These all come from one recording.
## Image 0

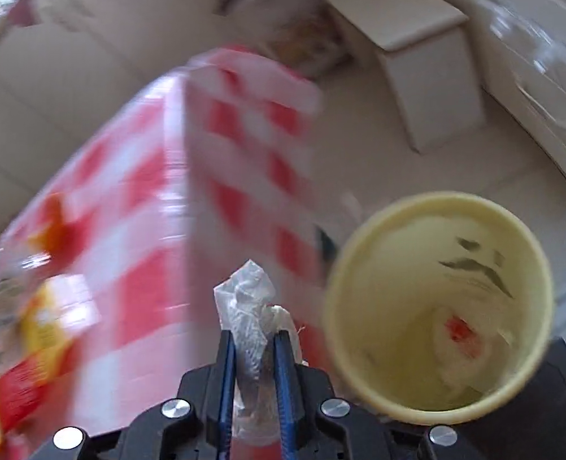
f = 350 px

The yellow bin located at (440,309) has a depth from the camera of 0.473 m.
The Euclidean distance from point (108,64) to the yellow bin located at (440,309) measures 1.155 m.
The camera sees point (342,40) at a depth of 0.847 m.
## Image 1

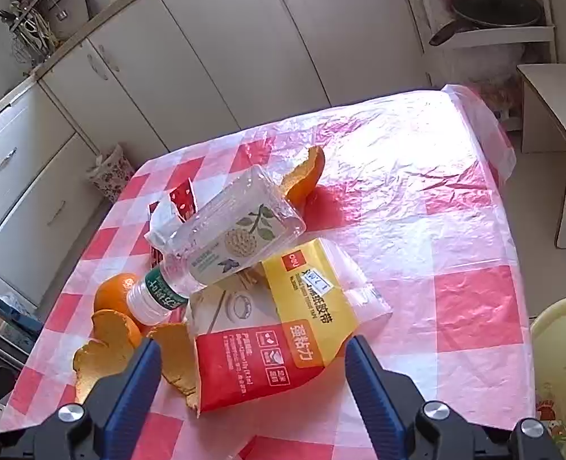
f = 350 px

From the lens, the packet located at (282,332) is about 0.207 m away.
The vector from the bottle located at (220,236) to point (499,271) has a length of 0.197 m.
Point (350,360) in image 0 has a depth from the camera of 0.300 m.
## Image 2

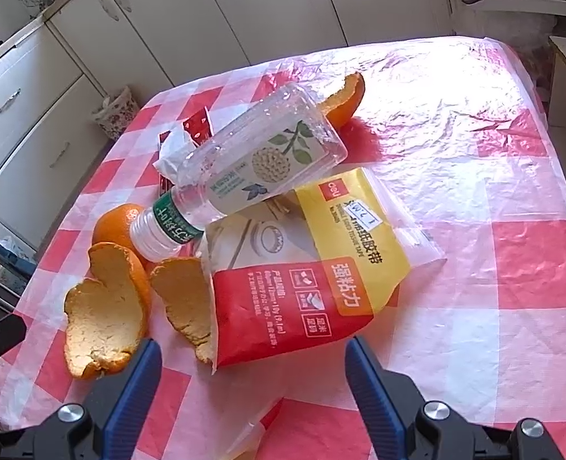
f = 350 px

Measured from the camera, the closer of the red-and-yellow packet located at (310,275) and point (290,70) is the red-and-yellow packet located at (310,275).
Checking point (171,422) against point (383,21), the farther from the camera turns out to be point (383,21).
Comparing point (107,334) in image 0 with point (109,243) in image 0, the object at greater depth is point (109,243) in image 0.
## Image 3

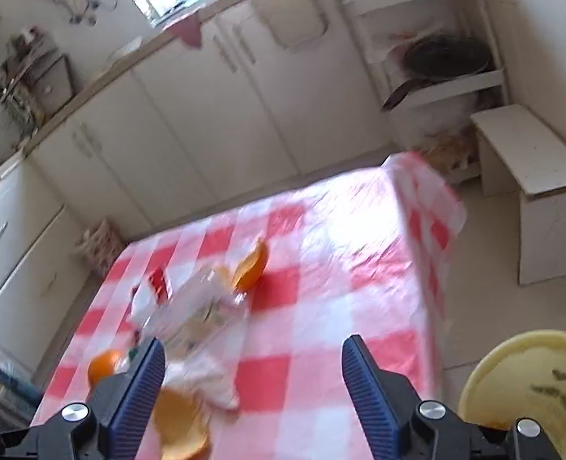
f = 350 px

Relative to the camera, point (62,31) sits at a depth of 1.415 m.
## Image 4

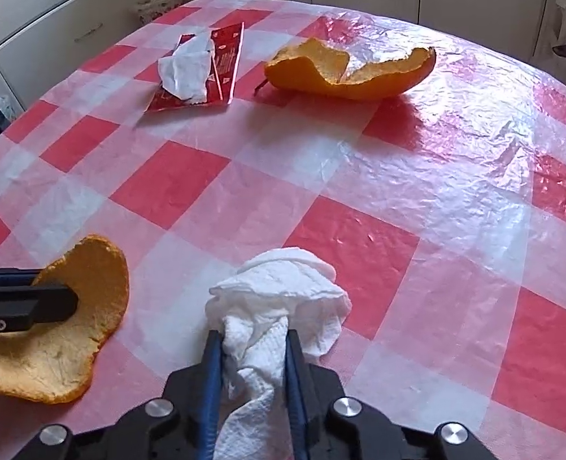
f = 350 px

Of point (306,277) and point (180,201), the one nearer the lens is point (306,277).
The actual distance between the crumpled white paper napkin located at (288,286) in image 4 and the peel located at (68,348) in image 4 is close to 0.100 m.
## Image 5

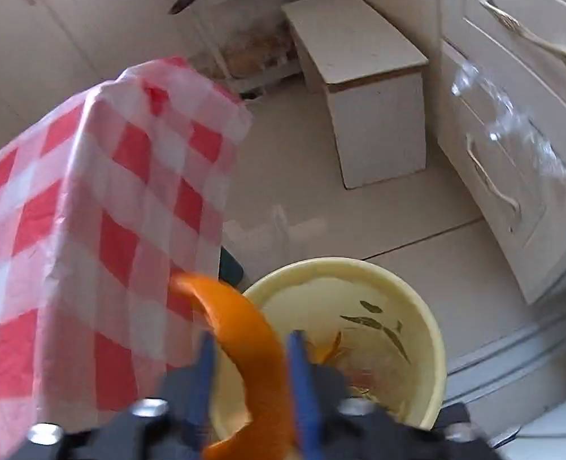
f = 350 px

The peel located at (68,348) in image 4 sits 0.124 m from the camera.
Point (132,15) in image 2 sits 1.063 m from the camera.
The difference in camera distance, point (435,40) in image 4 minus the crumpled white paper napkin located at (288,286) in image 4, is 0.155 m.
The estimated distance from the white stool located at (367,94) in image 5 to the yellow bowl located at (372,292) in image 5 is 0.318 m.
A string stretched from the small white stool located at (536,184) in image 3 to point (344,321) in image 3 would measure 0.508 m.
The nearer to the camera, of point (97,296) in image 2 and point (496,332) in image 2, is point (496,332) in image 2.
